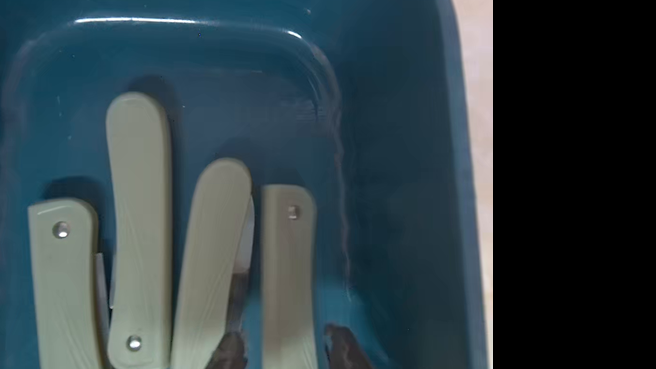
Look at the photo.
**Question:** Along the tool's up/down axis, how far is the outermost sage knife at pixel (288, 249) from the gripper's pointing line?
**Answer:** 0.5 cm up

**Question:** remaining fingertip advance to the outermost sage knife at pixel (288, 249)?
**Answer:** About 4.2 cm

